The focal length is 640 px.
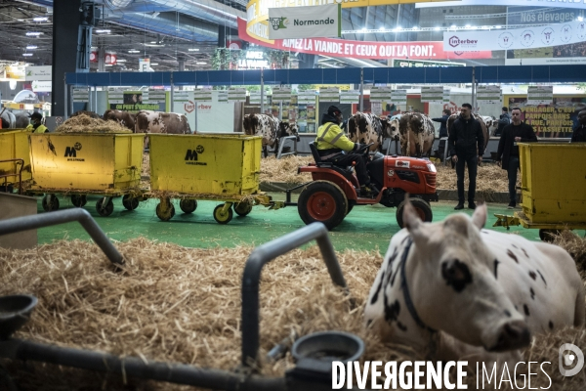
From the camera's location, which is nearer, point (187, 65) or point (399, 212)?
point (399, 212)

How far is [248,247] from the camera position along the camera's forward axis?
206 inches

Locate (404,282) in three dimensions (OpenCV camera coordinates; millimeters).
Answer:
(469, 367, 2672)

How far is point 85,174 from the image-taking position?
399 inches

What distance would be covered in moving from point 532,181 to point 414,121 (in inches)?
304

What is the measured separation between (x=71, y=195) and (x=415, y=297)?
29.6 feet

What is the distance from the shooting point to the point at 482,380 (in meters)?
2.69

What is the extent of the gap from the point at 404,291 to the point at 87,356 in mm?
1363

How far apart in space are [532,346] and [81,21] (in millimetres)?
19515

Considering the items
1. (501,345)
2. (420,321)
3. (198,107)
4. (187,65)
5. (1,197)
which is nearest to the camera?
(501,345)

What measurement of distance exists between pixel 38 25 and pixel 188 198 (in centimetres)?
2550

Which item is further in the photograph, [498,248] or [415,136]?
[415,136]

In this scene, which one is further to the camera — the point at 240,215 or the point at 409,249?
the point at 240,215

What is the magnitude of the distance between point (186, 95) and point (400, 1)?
757 centimetres

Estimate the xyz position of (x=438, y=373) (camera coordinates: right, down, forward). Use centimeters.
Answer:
(60, 74, 264)

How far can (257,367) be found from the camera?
2441 millimetres

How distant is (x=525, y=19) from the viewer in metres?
24.8

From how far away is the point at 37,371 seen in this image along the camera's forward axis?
2.99 meters

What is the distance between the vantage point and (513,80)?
16.1 meters

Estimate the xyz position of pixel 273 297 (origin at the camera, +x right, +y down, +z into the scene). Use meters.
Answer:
(-0.11, 0.57, 3.54)

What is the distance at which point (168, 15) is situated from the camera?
2650 cm

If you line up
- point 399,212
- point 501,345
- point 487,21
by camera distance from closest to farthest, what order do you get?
point 501,345 < point 399,212 < point 487,21

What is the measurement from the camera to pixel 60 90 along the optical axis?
67.7ft
